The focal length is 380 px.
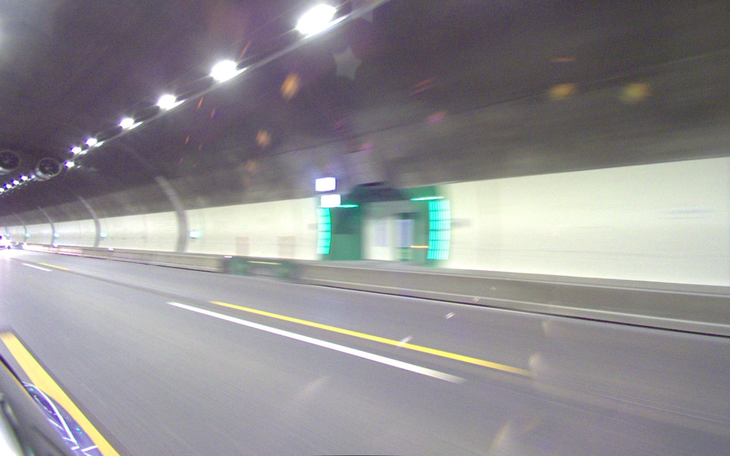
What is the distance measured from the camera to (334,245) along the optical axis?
17.7 metres

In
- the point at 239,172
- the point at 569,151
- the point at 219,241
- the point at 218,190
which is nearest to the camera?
the point at 569,151

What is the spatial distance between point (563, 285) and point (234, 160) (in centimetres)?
1589

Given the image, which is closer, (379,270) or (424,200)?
(424,200)

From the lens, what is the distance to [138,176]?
87.7 ft

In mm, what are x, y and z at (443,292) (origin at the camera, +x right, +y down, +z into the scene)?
(1699, 1289, 7694)

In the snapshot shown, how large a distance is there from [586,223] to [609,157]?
1.82 metres

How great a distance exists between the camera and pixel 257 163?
61.4ft

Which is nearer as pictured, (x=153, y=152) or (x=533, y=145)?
(x=533, y=145)

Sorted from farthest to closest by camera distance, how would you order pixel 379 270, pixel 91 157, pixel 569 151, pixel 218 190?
pixel 91 157
pixel 218 190
pixel 379 270
pixel 569 151

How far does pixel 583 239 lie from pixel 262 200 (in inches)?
595

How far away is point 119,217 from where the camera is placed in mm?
34833

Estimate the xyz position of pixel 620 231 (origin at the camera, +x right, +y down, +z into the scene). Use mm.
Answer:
(7073, 123, 10260)

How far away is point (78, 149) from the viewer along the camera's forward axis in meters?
26.2

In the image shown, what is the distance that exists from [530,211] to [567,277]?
217 cm

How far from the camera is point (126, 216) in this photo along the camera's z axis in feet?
110

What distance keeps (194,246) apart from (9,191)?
37.9 metres

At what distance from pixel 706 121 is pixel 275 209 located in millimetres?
16826

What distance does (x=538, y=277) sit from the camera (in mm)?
11439

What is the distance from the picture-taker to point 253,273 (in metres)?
12.0

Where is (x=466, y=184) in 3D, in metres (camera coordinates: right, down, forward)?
(3.65, -1.40, 12.89)

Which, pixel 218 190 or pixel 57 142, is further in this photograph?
pixel 57 142

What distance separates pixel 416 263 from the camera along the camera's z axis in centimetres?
1558
